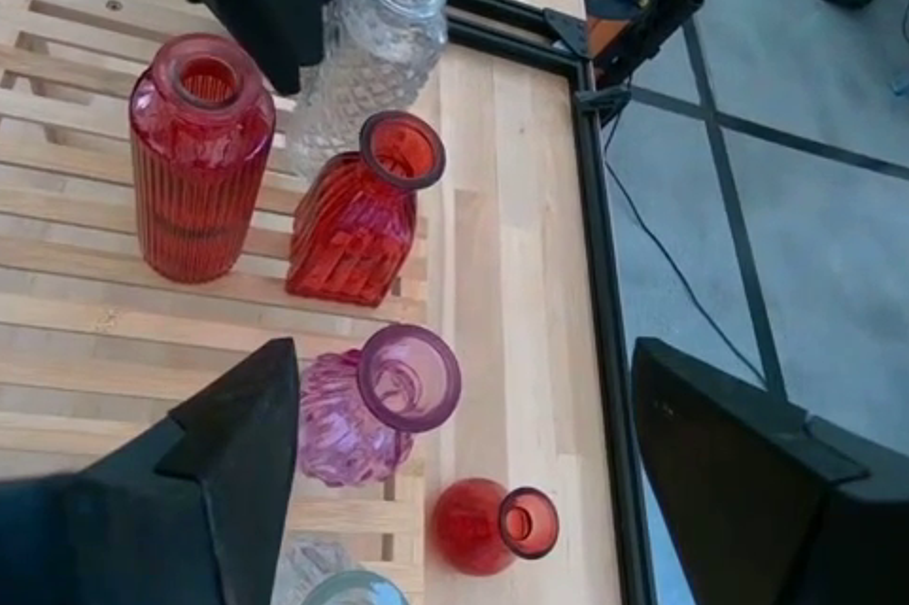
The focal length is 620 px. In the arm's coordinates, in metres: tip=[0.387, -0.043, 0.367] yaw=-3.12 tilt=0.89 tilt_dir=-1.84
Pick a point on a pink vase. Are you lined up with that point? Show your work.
Pink vase: at (377, 403)
Spot straight below the gripper: (275, 515)
Gap right in the image ~ 0.012 m
Gap up in the image ~ 0.022 m
Image right, in the arm's axes = (cos(yaw), sin(yaw)) = (cos(-3.12), sin(-3.12)) = (-1.000, -0.022)
Image up, in the arm's axes = (-sin(yaw), cos(yaw)) = (0.022, -1.000)
Move = gap right * image right + gap up * image up = 0.012 * (-1.000, -0.022) + 0.022 * (0.022, -1.000) = (-0.012, -0.022) m
New position = tip + move = (0.387, -0.043) + (-0.012, -0.022) = (0.375, -0.065) m
Length of the move = sqrt((-0.012)**2 + (-0.022)**2) = 0.025 m
Lined up (within 0.02 m)? 0.025 >= 0.02, so no
